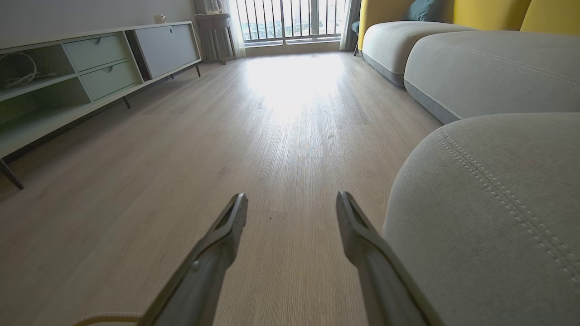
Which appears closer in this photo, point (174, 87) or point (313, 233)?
point (313, 233)

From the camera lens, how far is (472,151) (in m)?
0.243

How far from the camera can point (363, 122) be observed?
1123mm

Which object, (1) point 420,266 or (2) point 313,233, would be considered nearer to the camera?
(1) point 420,266

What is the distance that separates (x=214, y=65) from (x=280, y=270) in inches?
118.79

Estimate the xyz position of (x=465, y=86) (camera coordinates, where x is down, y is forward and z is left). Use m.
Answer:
(-0.275, 0.800, -0.644)

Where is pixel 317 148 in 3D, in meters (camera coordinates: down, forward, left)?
(-0.056, 0.948, -0.120)

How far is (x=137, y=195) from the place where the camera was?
779 millimetres

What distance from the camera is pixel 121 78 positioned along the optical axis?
137.1cm

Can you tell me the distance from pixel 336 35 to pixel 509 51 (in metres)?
2.986

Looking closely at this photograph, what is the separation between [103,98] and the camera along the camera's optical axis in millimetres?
1247

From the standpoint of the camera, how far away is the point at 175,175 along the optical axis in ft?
2.845

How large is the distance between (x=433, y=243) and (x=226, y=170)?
74.2 centimetres

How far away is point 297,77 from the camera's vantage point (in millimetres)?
2023

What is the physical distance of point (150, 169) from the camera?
36.36 inches

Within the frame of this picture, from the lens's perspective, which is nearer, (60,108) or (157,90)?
(60,108)

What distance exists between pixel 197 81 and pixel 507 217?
247.5 cm
